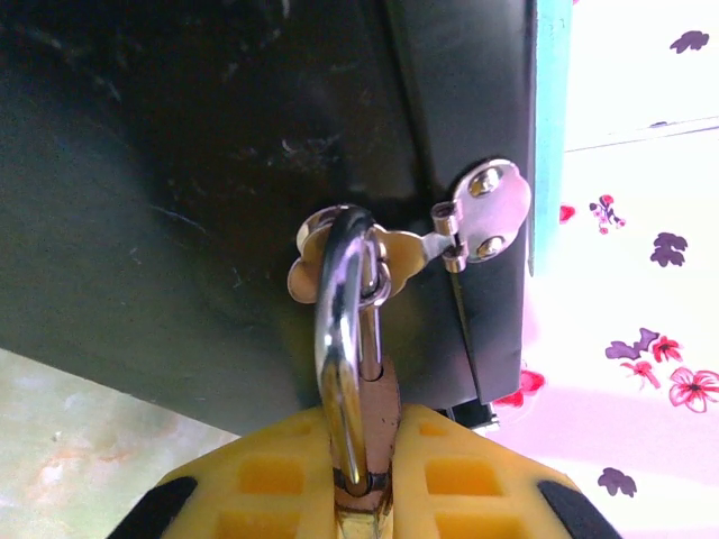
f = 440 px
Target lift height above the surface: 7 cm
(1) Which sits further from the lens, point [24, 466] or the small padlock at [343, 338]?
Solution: point [24, 466]
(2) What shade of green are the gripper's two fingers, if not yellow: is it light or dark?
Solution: Yellow
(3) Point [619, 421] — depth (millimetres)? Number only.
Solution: 575
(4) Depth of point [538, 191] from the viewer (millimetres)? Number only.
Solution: 305
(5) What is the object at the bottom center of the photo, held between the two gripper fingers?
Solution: It is a padlock with a shiny metal shackle.
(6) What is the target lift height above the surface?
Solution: The target lift height is 7 cm.
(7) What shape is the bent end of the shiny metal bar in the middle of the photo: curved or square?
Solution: Curved
